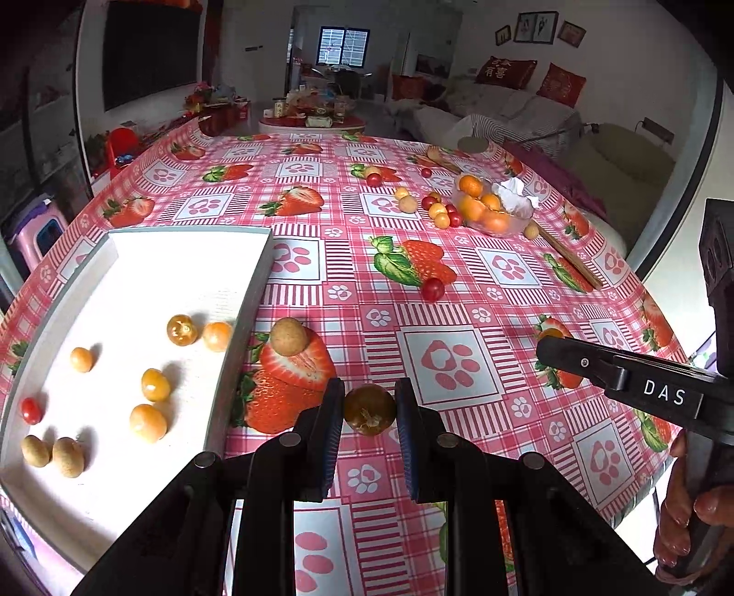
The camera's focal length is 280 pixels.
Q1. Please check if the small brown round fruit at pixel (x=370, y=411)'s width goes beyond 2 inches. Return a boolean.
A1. False

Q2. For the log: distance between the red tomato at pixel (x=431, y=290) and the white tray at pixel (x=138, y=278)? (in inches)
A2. 11.2 inches.

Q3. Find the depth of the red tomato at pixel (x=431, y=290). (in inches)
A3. 9.5 inches.

